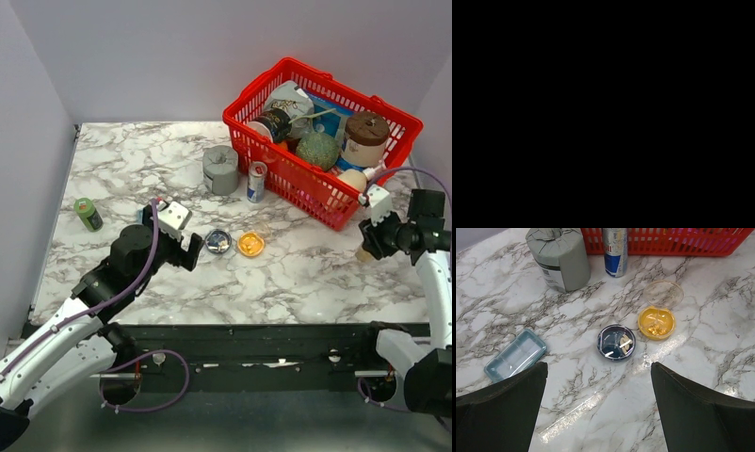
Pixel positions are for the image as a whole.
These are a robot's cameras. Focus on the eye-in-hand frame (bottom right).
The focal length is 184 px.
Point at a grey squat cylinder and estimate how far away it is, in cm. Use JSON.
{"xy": [558, 258], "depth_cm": 32.8}
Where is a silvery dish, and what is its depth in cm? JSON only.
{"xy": [616, 342], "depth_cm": 35.5}
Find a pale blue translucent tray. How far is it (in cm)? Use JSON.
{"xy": [515, 355], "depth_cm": 36.2}
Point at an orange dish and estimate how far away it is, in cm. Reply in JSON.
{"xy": [656, 322], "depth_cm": 37.2}
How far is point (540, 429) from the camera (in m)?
0.317
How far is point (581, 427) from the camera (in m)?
0.315
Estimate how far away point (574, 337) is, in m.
0.379
